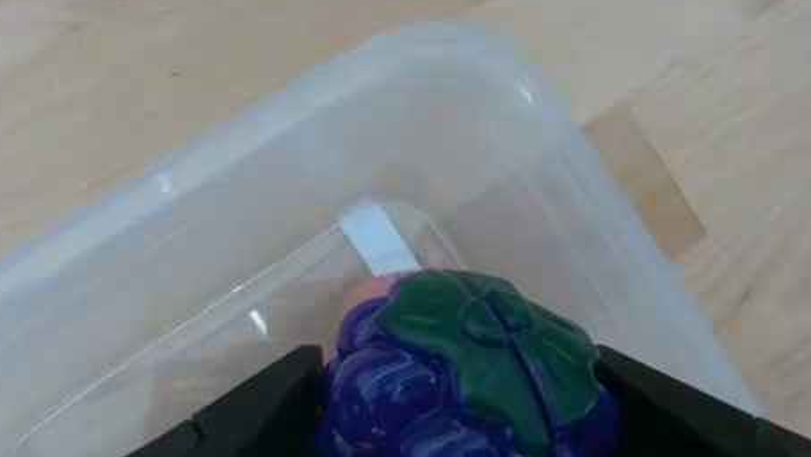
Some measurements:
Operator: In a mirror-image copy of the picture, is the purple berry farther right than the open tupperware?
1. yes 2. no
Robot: 2. no
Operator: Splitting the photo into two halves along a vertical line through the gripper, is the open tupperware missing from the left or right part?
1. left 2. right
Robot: 2. right
